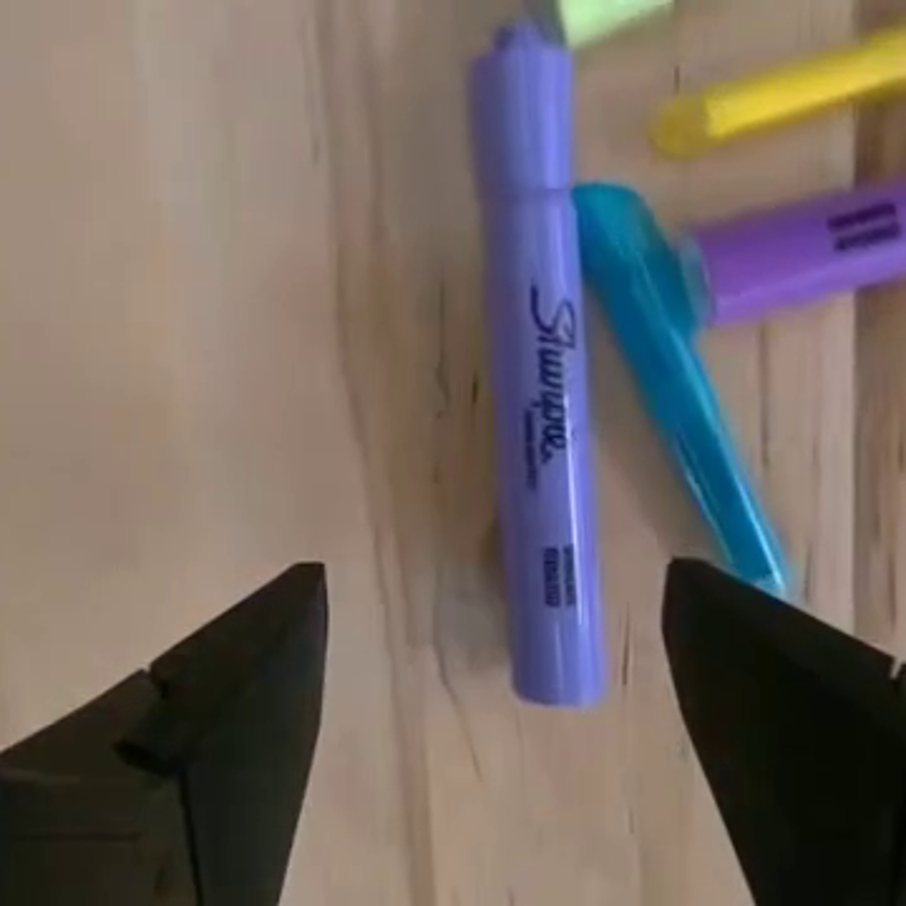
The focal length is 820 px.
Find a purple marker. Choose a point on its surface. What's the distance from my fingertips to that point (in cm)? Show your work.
Where the fingertips would meet: at (506, 596), depth: about 10.9 cm
Purple marker: at (522, 76), depth: about 13.8 cm
Ahead = object depth - fingertip depth = 13.8 - 10.9 = 2.9 cm
Right of the fingertips: about 0.6 cm
Down from the fingertips: about -8.3 cm
Total distance = sqrt(ahead^2 + right^2 + down^2) = sqrt(2.9^2 + 0.6^2 + (-8.3)^2) = 8.8 cm
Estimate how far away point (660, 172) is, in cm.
15.5
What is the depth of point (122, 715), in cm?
6.6
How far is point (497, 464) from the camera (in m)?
0.163
